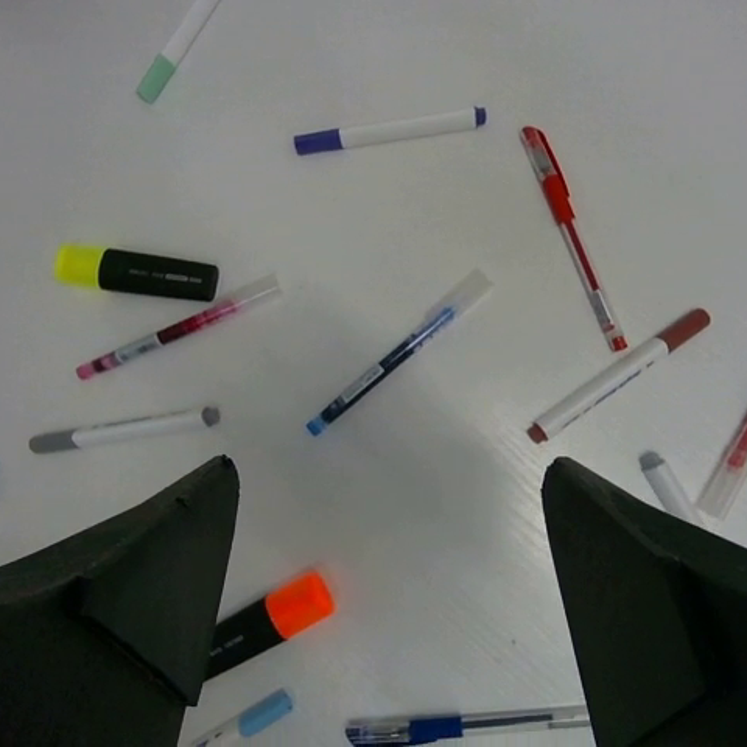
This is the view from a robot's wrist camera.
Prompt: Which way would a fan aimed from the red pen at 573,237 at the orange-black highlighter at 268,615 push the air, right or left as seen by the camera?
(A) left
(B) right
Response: A

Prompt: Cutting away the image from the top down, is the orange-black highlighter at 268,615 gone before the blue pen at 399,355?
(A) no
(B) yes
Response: A

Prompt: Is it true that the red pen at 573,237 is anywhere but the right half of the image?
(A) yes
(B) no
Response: B

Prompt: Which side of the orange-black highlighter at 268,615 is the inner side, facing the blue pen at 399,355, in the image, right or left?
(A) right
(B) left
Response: A

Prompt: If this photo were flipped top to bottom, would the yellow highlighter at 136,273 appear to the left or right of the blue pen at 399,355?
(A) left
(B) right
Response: A

